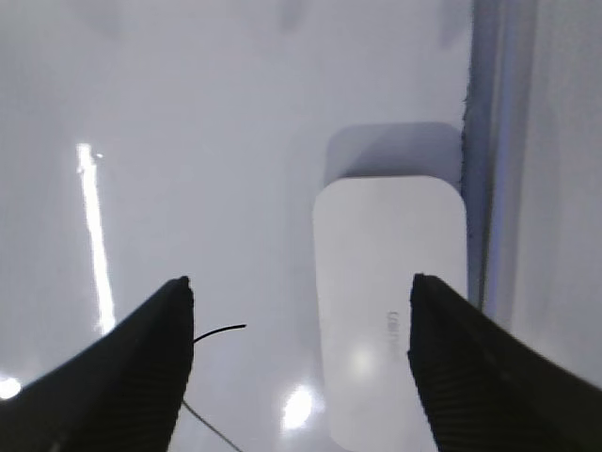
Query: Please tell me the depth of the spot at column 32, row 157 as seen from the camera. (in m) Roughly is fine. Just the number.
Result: 0.23
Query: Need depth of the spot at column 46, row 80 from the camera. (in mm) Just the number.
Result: 223
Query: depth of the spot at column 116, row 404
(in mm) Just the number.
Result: 72
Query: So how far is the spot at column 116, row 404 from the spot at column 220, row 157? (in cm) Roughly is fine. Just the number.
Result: 16
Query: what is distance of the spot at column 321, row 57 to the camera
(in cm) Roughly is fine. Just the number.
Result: 20
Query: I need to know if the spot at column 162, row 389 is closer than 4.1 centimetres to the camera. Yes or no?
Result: No
